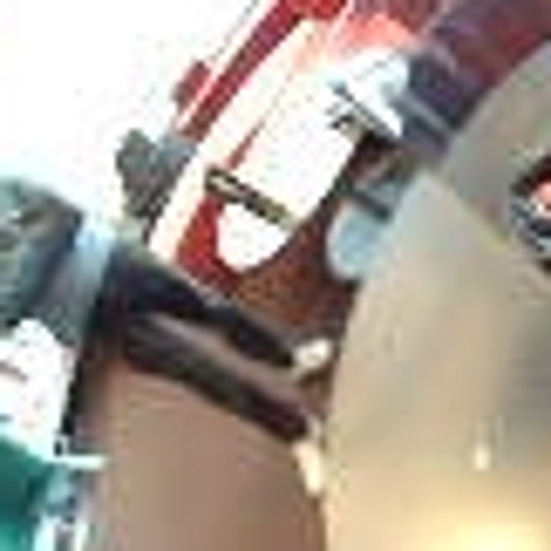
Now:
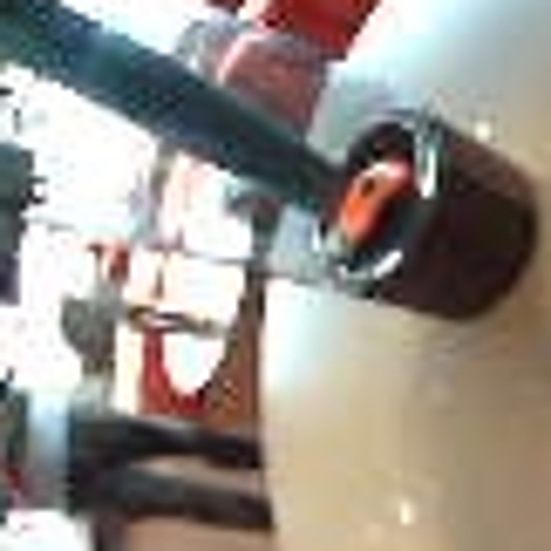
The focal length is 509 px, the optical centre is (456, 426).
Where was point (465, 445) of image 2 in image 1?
out of view
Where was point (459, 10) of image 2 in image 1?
out of view
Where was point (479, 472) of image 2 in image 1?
out of view
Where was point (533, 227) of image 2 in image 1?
out of view
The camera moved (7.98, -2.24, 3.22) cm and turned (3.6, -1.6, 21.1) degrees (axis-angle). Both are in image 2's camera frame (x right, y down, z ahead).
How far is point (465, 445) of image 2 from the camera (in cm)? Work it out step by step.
In image 1: out of view, so can't triangulate
Estimated depth: about 34.0 cm
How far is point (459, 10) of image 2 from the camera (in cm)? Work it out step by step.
In image 1: out of view, so can't triangulate
Estimated depth: about 36.5 cm
